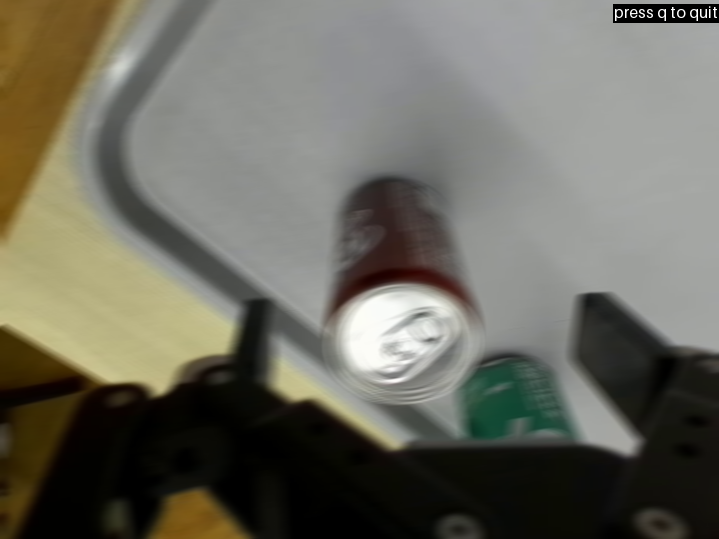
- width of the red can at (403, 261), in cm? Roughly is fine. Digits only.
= 5
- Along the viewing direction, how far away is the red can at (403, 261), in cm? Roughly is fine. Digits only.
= 21
